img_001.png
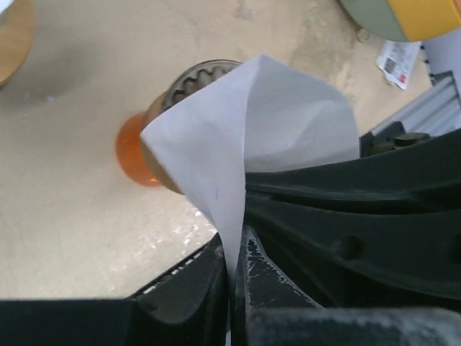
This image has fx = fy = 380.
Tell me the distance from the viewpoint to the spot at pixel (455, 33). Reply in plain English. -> I'd estimate 67.5 centimeters.
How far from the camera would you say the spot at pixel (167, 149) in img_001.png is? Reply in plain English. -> The depth is 14.9 centimeters.
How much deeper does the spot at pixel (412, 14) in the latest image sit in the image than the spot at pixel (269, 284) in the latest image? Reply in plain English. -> by 40.6 centimeters
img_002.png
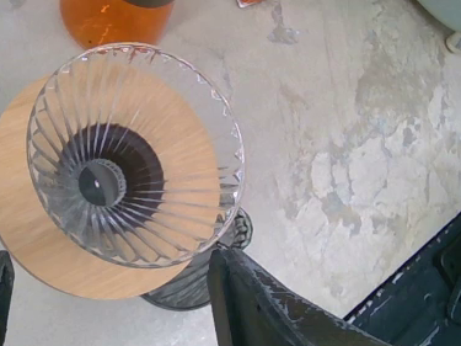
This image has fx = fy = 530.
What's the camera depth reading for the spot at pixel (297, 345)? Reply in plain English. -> About 9.0 centimeters.
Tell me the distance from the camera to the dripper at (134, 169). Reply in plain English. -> Depth: 26.6 centimeters.
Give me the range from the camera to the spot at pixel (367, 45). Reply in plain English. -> It's roughly 57.2 centimeters from the lens.
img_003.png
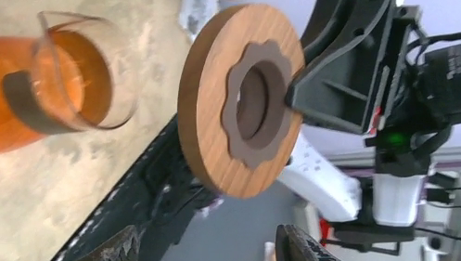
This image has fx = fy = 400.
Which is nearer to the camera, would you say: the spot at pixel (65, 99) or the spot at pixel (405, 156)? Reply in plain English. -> The spot at pixel (65, 99) sits closer.
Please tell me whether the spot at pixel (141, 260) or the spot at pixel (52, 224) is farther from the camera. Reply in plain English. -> Farther: the spot at pixel (141, 260)
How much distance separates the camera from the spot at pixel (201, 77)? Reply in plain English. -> Around 17.3 centimeters.
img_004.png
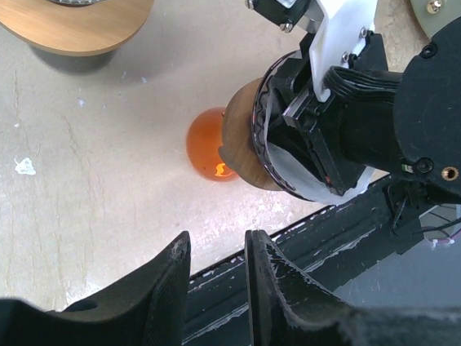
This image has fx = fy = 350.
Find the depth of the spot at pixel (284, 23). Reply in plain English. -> Looks like 16.4 centimeters.
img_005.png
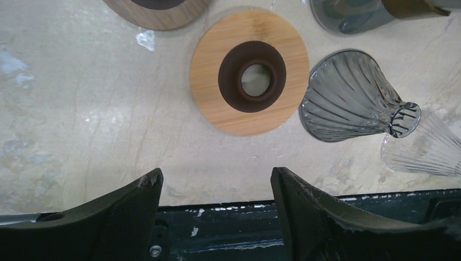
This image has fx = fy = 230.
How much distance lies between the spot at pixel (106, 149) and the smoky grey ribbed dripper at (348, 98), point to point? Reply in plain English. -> Roughly 25.4 centimeters.
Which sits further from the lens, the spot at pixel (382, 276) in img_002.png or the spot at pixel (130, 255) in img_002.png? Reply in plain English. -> Looks like the spot at pixel (382, 276) in img_002.png.
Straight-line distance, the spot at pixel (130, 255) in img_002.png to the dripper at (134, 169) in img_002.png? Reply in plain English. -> Estimated: 4.4 centimeters.
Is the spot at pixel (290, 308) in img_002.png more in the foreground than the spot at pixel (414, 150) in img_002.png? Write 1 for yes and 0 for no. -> 1
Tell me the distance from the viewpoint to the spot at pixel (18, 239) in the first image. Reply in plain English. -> 39.2 centimeters or so.
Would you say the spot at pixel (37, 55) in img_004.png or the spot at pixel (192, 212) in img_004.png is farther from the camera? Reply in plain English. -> The spot at pixel (192, 212) in img_004.png, it's more distant.
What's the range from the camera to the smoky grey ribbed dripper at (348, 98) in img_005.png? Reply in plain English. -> Looks like 24.6 centimeters.
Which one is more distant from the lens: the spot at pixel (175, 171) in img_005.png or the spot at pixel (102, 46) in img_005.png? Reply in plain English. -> My answer is the spot at pixel (175, 171) in img_005.png.
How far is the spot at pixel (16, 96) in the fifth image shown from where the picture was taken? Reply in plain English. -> Roughly 19.8 centimeters.
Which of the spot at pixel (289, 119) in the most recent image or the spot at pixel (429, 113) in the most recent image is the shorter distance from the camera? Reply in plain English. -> The spot at pixel (289, 119) in the most recent image, I think.
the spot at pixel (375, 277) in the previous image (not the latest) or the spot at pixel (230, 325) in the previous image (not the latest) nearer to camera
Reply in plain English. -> The spot at pixel (230, 325) in the previous image (not the latest), it seems.
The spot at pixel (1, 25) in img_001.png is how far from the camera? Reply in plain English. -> It's 26.2 centimeters away.
